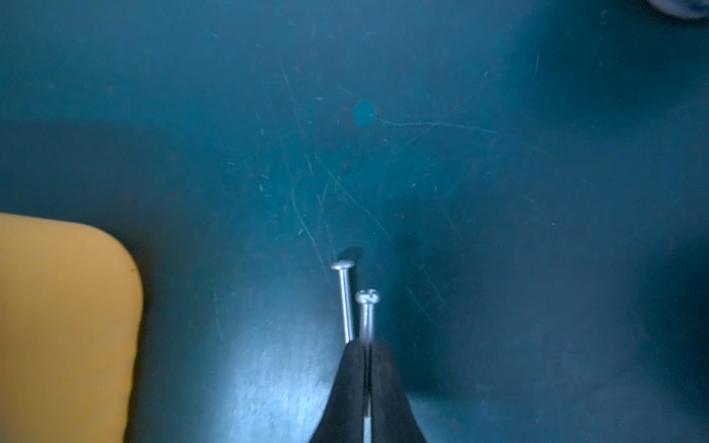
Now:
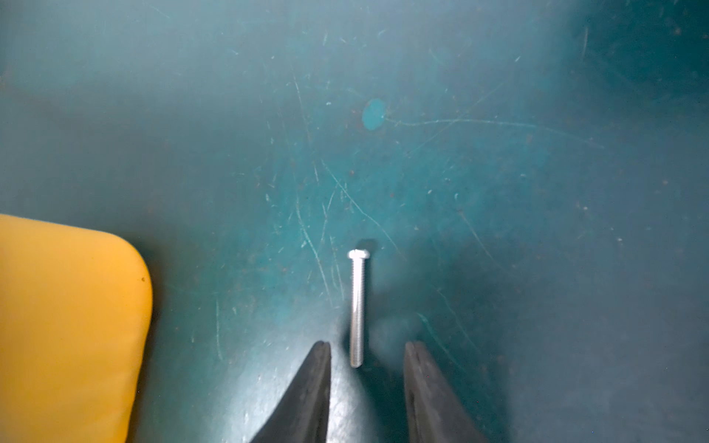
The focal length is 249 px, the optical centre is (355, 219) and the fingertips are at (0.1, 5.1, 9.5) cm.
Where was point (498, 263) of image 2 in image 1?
[467, 243]
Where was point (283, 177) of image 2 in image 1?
[277, 168]
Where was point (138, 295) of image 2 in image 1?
[130, 286]
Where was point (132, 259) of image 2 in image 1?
[117, 251]
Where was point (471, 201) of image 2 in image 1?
[447, 193]
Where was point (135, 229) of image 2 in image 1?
[115, 219]
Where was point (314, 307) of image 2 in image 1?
[313, 287]
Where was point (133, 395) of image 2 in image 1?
[131, 381]
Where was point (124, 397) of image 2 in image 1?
[123, 384]
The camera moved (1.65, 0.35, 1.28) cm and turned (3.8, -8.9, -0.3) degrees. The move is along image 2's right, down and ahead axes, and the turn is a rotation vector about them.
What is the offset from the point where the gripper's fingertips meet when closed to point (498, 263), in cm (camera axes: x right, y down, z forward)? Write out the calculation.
Match in image 1: (467, 243)
Lens distortion: small
Corrected for the turn = (467, 243) rotated by (-3.8, 8.9, 0.3) degrees = (519, 264)
Shift in x = 519 - 498 = 21 px
Pixels from centre = 519 - 355 = 164 px
Depth = (focal length × move right - pixels from centre × move ahead) / shift = (249 × 1.65 - 164 × 1.28) / 21 = (410.85 - 209.92) / 21 = 200.93 / 21 = 9.6 cm
Right of the camera = (x - centre x) × depth / focal length = (498 - 355) × 9.6 / 249 = 5.5 cm
Down from the camera = (y - centre y) × depth / focal length = (263 - 219) × 9.6 / 249 = 1.7 cm
From the fingertips = (right, down, depth) - fingertips = (5.5, 1.7, 9.6) - (0.1, 5.1, 9.5) = (5.4, -3.4, 0.1) cm
If I closed now, would that point be between the fingertips? no
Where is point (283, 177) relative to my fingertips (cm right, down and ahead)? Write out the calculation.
Match in image 1: (277, 168)
Lens distortion: small
Corrected for the turn = (277, 168) rotated by (-3.8, 8.9, 0.3) degrees = (319, 186)
Shift in x = 319 - 283 = 36 px
Pixels from centre = 319 - 355 = -36 px
Depth = (focal length × move right - pixels from centre × move ahead) / shift = (249 × 1.65 - (-36) × 1.28) / 36 = (410.85 - (-46.08)) / 36 = 456.93 / 36 = 12.7 cm
Right of the camera = (x - centre x) × depth / focal length = (283 - 355) × 12.7 / 249 = -3.7 cm
Down from the camera = (y - centre y) × depth / focal length = (177 - 219) × 12.7 / 249 = -2.1 cm
From the fingertips = (right, down, depth) - fingertips = (-3.7, -2.1, 12.7) - (0.1, 5.1, 9.5) = (-3.8, -7.2, 3.2) cm
If I closed now, would that point be between the fingertips? no
